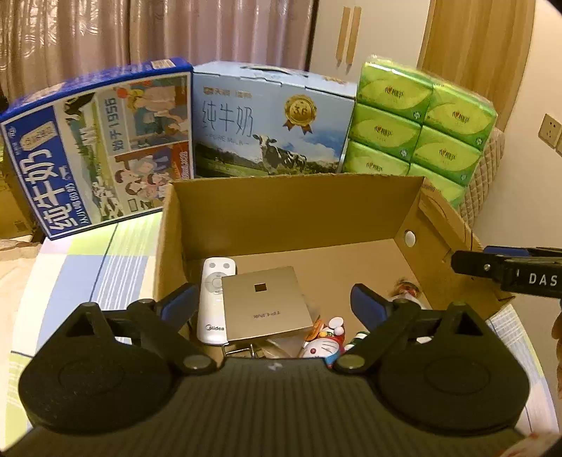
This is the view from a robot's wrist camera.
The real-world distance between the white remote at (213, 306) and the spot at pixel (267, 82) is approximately 301 mm.
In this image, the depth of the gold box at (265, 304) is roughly 266 mm.
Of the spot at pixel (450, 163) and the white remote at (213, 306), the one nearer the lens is the white remote at (213, 306).
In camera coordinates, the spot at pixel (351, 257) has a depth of 375 mm.
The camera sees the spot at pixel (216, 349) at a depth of 258 mm.
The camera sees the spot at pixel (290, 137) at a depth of 377 mm.
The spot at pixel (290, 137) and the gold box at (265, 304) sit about 243 mm from each other.
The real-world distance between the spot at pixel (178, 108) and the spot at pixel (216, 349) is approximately 298 mm.
